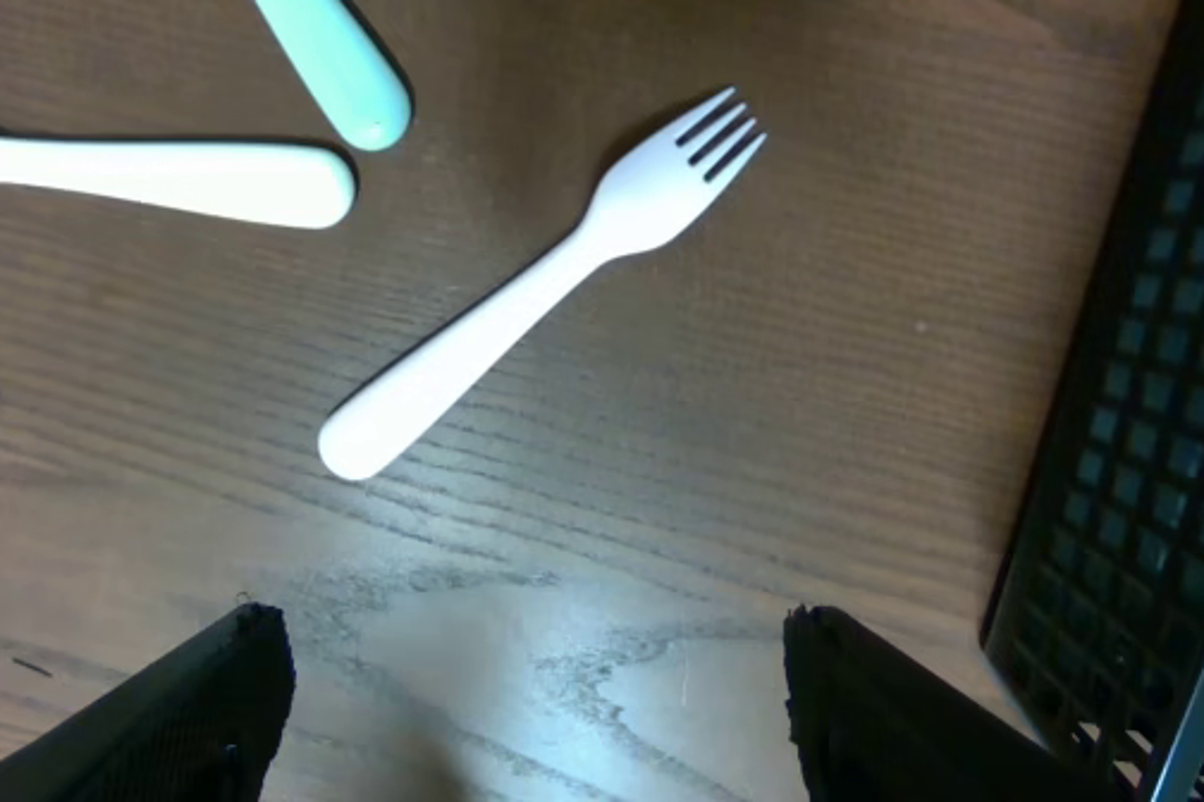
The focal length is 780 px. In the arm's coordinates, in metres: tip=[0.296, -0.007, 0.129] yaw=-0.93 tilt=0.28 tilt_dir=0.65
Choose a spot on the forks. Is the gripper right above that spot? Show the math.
Forks: at (524, 301)
Going straight down, the gripper lands at: (527, 403)
Error right in the image ≈ -0.002 m
Error up in the image ≈ 0.031 m
Image right, in the arm's axes = (cos(yaw), sin(yaw)) = (cos(-0.93), sin(-0.93)) = (0.598, -0.802)
Image up, in the arm's axes = (-sin(yaw), cos(yaw)) = (0.802, 0.598)
Move = error right × image right + error up × image up = -0.002 × (0.598, -0.802) + 0.031 × (0.802, 0.598) = (0.024, 0.020) m
Target = tip + move = (0.296, -0.007) + (0.024, 0.020) = (0.320, 0.013) m
Distance to move = √(0.024² + 0.020²) = 0.031 m
Lined up (within 0.02 m)? 0.031 ≥ 0.02, so no
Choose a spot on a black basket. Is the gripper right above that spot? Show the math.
Black basket: at (1171, 421)
Going straight down, the gripper lands at: (527, 403)
Error right in the image ≈ 0.155 m
Error up in the image ≈ 0.008 m (measured in the arm's xy plane; from this camera angle, the point appears below the landing spot)
Image right, in the arm's axes = (cos(yaw), sin(yaw)) = (cos(-0.93), sin(-0.93)) = (0.598, -0.802)
Image up, in the arm's axes = (-sin(yaw), cos(yaw)) = (0.802, 0.598)
Move = error right × image right + error up × image up = 0.155 × (0.598, -0.802) + 0.008 × (0.802, 0.598) = (0.099, -0.120) m
Target = tip + move = (0.296, -0.007) + (0.099, -0.120) = (0.395, -0.127) m
Distance to move = √(0.099² + (-0.120)²) = 0.156 m
Lined up (within 0.02 m)? 0.156 ≥ 0.02, so no
